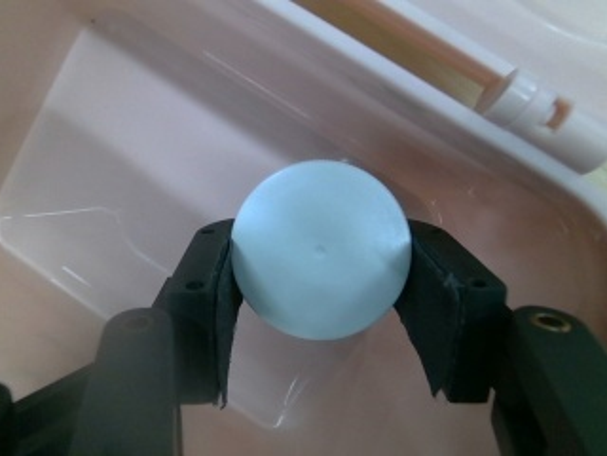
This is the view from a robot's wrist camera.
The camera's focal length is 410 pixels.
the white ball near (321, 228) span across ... 4 cm
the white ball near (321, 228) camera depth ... 9 cm
